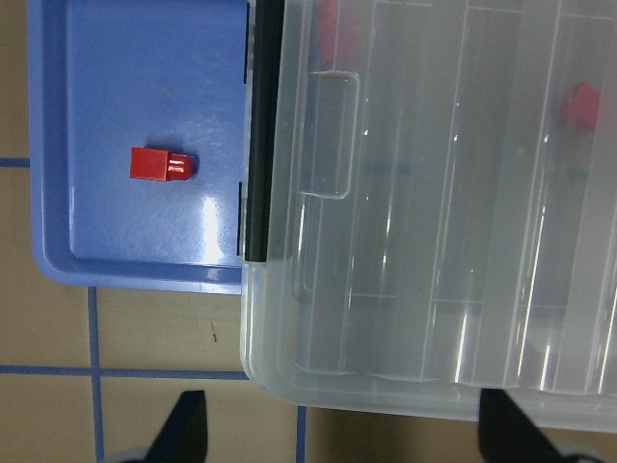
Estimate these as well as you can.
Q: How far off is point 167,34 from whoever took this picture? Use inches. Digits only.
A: 18.1
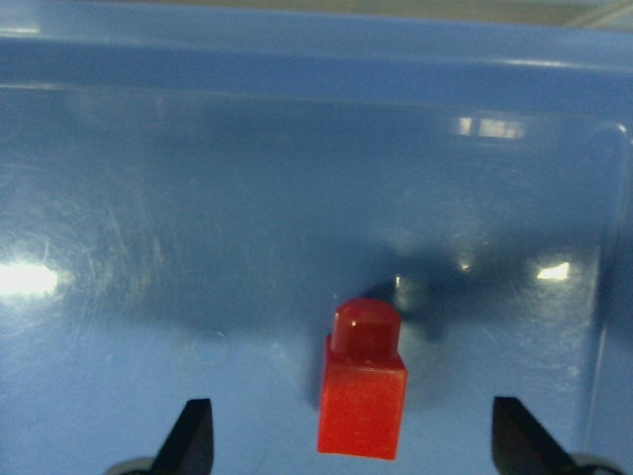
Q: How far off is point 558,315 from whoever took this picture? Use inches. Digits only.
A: 8.6
